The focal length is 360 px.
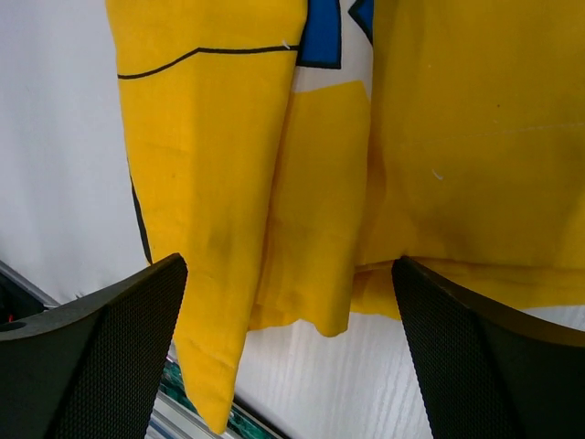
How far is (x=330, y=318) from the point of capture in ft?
0.489

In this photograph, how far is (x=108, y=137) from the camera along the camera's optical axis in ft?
0.787

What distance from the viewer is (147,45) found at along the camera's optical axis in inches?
6.15

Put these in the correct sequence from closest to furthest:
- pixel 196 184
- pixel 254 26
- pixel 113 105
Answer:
pixel 254 26
pixel 196 184
pixel 113 105

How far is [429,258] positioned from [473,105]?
0.191 ft

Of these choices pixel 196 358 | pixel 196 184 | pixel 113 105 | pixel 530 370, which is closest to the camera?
pixel 530 370

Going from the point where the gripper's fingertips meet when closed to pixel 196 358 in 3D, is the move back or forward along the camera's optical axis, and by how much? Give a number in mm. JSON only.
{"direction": "forward", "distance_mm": 28}

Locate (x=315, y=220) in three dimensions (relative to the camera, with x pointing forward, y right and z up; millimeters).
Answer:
(140, 9, -1)

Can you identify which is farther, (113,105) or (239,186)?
(113,105)

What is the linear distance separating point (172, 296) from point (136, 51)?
4.39 inches

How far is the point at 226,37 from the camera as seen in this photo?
0.438ft

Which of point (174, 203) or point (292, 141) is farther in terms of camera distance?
point (174, 203)

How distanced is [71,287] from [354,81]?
13.81 inches

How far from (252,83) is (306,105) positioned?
22 mm

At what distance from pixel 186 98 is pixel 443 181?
0.108 metres

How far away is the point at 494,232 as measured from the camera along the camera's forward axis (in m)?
0.126

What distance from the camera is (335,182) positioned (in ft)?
0.429

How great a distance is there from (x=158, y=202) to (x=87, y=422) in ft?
0.341

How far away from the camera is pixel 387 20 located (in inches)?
4.83

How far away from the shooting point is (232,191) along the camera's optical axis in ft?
0.481

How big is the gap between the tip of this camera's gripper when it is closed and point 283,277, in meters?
0.011

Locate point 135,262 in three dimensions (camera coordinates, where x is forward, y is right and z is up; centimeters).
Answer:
(27.0, -12.0, -3.2)

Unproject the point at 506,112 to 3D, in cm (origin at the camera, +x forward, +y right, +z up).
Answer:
(11.4, 6.8, 3.4)

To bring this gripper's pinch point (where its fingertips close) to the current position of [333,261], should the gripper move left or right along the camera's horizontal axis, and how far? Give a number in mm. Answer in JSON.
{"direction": "right", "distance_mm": 18}

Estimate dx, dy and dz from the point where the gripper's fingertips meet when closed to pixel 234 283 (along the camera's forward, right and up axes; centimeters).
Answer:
(0.7, -2.3, -1.0)

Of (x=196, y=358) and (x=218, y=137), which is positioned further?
(x=196, y=358)

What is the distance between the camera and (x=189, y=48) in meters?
0.143
